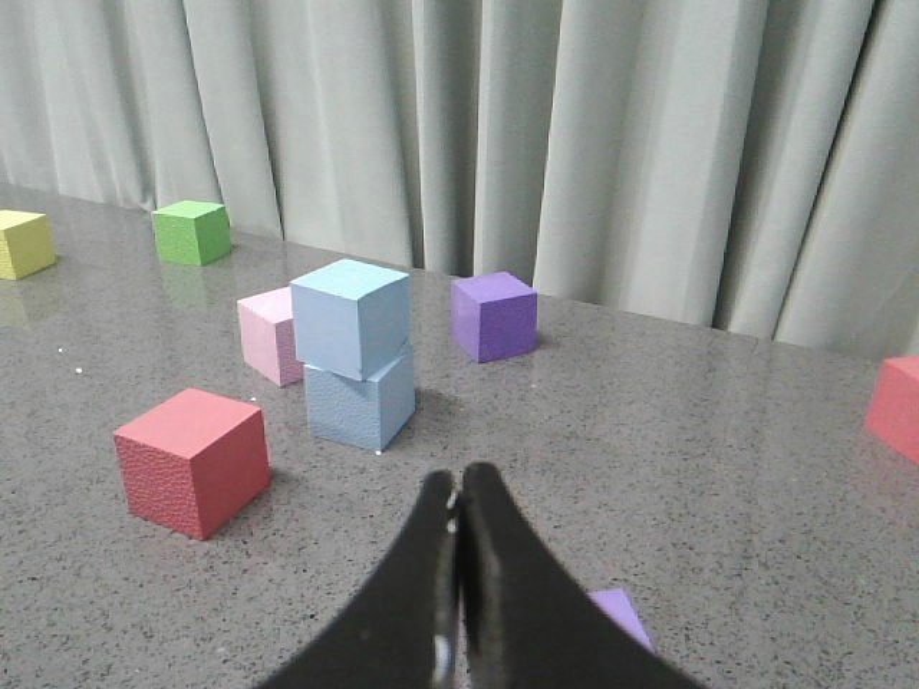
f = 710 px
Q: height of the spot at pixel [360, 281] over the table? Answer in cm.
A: It's 12.0 cm up.
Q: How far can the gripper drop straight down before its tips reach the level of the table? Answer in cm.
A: The tips are 22.3 cm up.
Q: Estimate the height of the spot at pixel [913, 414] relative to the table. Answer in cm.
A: Its height is 3.3 cm.
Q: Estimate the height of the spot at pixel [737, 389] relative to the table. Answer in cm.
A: It's 0.0 cm up.
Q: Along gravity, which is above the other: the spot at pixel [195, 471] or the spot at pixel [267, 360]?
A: The spot at pixel [195, 471] is higher.
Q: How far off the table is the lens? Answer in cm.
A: It's 30.1 cm up.
